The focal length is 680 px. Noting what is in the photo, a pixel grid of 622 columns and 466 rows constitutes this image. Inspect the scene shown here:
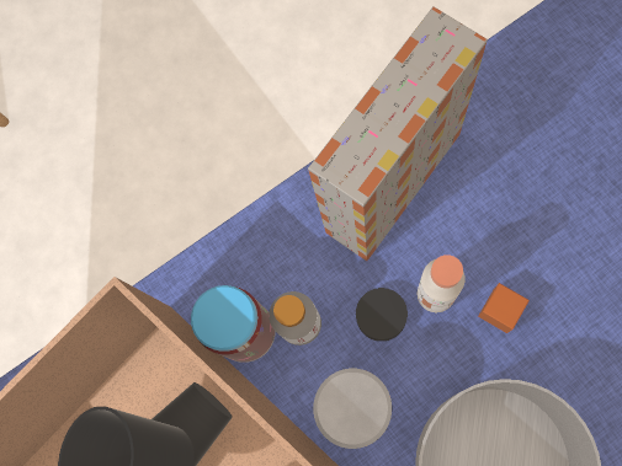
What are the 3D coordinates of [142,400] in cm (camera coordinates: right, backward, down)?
(-18.5, -75.2, 18.5)

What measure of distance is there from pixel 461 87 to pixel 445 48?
0.151 ft

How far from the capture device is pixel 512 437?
2.303ft

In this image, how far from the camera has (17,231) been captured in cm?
168.7

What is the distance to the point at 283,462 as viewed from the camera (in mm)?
719

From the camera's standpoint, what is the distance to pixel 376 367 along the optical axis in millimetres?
740

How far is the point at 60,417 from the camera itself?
0.734 m

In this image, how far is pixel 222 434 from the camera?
734 mm

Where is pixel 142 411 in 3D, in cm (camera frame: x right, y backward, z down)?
(-18.4, -74.9, 19.6)

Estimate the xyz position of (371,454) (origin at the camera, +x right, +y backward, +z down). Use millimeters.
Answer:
(65, -716, 238)

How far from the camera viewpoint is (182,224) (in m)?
1.653

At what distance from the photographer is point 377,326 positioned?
2.394 ft

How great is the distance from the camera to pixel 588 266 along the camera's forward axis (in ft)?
2.450
